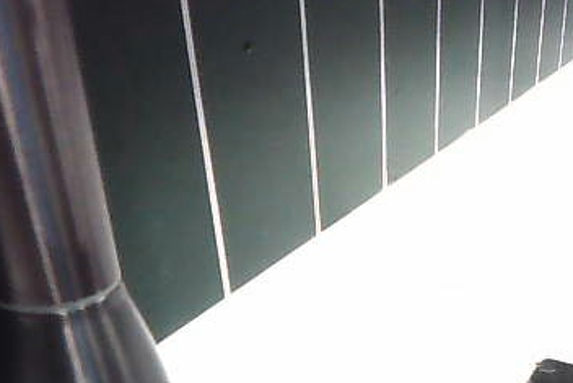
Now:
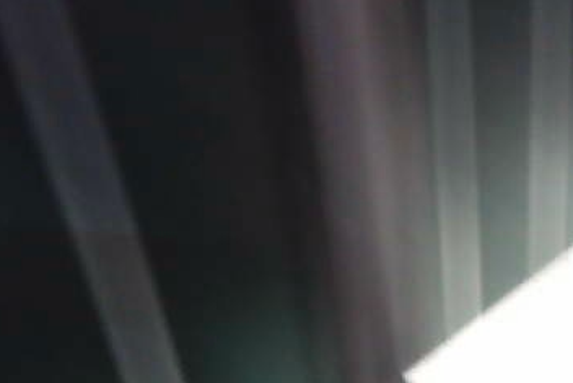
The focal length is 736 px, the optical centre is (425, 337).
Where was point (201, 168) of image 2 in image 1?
out of view
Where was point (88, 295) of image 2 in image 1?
out of view
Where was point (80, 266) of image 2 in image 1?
out of view
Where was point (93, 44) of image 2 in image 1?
out of view
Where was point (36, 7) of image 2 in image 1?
out of view
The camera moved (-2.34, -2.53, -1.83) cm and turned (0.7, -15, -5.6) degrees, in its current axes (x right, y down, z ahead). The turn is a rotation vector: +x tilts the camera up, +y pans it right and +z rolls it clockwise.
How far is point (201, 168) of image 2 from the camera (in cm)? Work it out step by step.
In image 1: out of view, so can't triangulate
Depth: about 21.2 cm
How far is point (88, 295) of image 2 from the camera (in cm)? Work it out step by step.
In image 1: out of view, so can't triangulate
Depth: about 19.5 cm
